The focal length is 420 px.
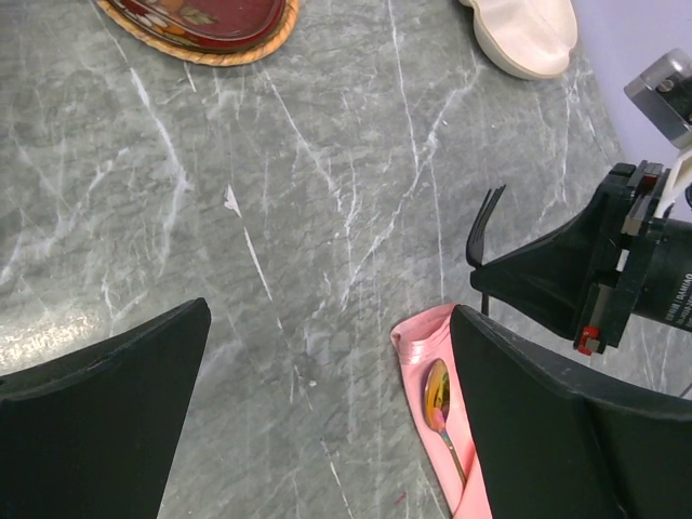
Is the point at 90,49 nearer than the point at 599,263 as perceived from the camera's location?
No

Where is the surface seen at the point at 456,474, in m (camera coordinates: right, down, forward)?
(0.100, 0.189, 0.374)

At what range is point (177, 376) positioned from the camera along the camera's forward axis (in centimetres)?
12.3

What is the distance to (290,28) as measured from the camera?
1.216ft

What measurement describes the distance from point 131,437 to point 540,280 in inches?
9.89

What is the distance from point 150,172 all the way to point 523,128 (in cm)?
44.2

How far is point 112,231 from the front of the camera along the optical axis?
29.8 cm

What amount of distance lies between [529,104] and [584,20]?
0.833 feet

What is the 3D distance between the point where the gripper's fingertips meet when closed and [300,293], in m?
0.208

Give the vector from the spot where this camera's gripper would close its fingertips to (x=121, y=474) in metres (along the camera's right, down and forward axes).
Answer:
(-0.044, 0.030, -0.056)

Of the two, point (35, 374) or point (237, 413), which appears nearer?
point (35, 374)

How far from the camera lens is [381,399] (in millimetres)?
373

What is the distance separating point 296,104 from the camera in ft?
1.264

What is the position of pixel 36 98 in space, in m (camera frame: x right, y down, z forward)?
(-0.214, -0.113, 0.290)

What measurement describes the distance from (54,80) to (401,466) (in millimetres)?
408

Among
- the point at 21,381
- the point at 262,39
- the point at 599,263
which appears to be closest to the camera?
the point at 21,381

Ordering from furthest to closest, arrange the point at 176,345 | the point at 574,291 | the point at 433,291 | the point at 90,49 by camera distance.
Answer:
the point at 433,291 → the point at 90,49 → the point at 574,291 → the point at 176,345

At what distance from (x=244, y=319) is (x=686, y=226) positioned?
0.286m

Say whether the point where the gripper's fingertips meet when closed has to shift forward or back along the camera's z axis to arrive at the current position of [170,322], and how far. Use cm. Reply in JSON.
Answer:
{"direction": "back", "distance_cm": 3.2}

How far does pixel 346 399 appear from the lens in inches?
14.08

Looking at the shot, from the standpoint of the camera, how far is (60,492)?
7.5cm

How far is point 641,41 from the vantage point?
61.3 centimetres

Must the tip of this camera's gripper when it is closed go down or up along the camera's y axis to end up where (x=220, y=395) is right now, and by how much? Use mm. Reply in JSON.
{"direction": "down", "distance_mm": 81}

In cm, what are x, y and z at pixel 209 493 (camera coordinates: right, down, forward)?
(-9.6, 16.4, 29.7)

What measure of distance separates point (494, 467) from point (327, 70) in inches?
15.26

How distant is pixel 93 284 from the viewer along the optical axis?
0.287 meters
